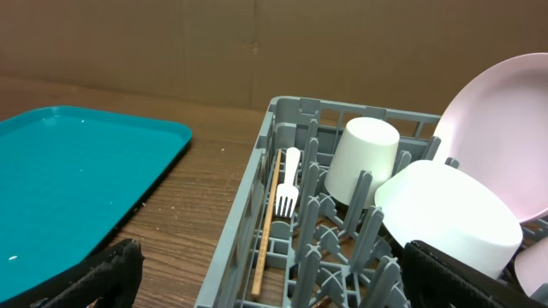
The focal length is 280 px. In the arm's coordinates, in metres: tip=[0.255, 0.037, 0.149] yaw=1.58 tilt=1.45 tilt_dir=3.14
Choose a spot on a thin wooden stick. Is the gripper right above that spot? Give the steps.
Thin wooden stick: pixel (259, 268)
Where the gripper would land: below the image
Gap right in the image ≈ 0.001 m
Gap up in the image ≈ 0.096 m
Image right, in the arm's axes = (cos(yaw), sin(yaw)) = (cos(1.58), sin(1.58)) = (-0.009, 1.000)
Image up, in the arm's axes = (-sin(yaw), cos(yaw)) = (-1.000, -0.009)
Move = gap right * image right + gap up * image up = 0.001 * (-0.009, 1.000) + 0.096 * (-1.000, -0.009) = (-0.096, 0.000) m
New position = tip + move = (0.255, 0.037) + (-0.096, 0.000) = (0.159, 0.037) m
Distance to move = sqrt((-0.096)^2 + 0.000^2) = 0.096 m
Lined up (within 0.02 m)? 0.096 >= 0.02, so no
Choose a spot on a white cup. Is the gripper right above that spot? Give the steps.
White cup: pixel (366, 151)
Where the gripper would land: below the image
Gap right in the image ≈ 0.102 m
Gap up in the image ≈ 0.183 m
Image right, in the arm's axes = (cos(yaw), sin(yaw)) = (cos(1.58), sin(1.58)) = (-0.009, 1.000)
Image up, in the arm's axes = (-sin(yaw), cos(yaw)) = (-1.000, -0.009)
Move = gap right * image right + gap up * image up = 0.102 * (-0.009, 1.000) + 0.183 * (-1.000, -0.009) = (-0.184, 0.100) m
New position = tip + move = (0.255, 0.037) + (-0.184, 0.100) = (0.071, 0.137) m
Distance to move = sqrt((-0.184)^2 + 0.100^2) = 0.209 m
Lined up (within 0.02 m)? 0.209 >= 0.02, so no
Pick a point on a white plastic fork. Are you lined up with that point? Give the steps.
White plastic fork: pixel (286, 191)
Where the gripper would land: below the image
Gap right in the image ≈ 0.028 m
Gap up in the image ≈ 0.191 m
Image right, in the arm's axes = (cos(yaw), sin(yaw)) = (cos(1.58), sin(1.58)) = (-0.009, 1.000)
Image up, in the arm's axes = (-sin(yaw), cos(yaw)) = (-1.000, -0.009)
Move = gap right * image right + gap up * image up = 0.028 * (-0.009, 1.000) + 0.191 * (-1.000, -0.009) = (-0.191, 0.026) m
New position = tip + move = (0.255, 0.037) + (-0.191, 0.026) = (0.064, 0.063) m
Distance to move = sqrt((-0.191)^2 + 0.026^2) = 0.193 m
Lined up (within 0.02 m)? 0.193 >= 0.02, so no
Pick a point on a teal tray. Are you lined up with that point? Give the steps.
Teal tray: pixel (86, 157)
Where the gripper would land: below the image
Gap right in the image ≈ -0.259 m
Gap up in the image ≈ 0.276 m
Image right, in the arm's axes = (cos(yaw), sin(yaw)) = (cos(1.58), sin(1.58)) = (-0.009, 1.000)
Image up, in the arm's axes = (-sin(yaw), cos(yaw)) = (-1.000, -0.009)
Move = gap right * image right + gap up * image up = -0.259 * (-0.009, 1.000) + 0.276 * (-1.000, -0.009) = (-0.274, -0.261) m
New position = tip + move = (0.255, 0.037) + (-0.274, -0.261) = (-0.019, -0.224) m
Distance to move = sqrt((-0.274)^2 + (-0.261)^2) = 0.378 m
Lined up (within 0.02 m)? 0.378 >= 0.02, so no
